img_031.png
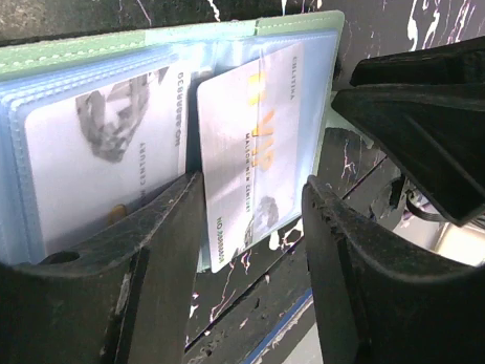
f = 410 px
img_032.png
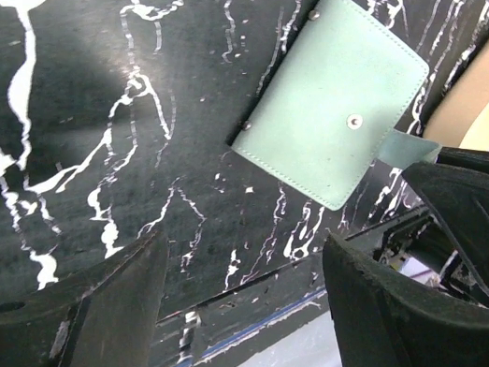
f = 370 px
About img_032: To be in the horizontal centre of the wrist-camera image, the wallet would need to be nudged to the left.
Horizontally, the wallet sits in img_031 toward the left.
